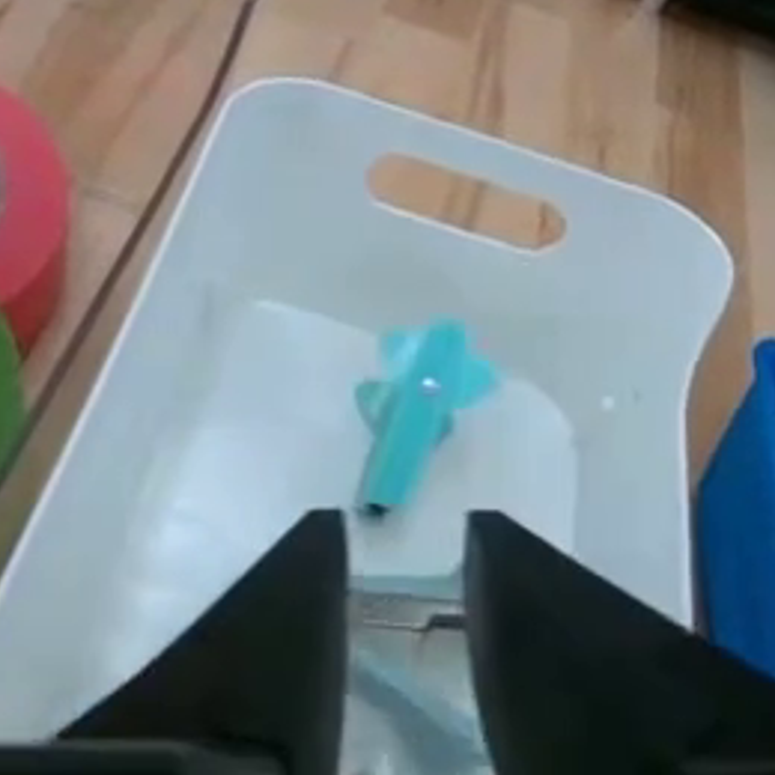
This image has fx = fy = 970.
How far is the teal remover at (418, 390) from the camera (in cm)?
26.1
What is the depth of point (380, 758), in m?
0.231
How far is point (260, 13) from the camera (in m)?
0.412
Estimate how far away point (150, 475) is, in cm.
25.9
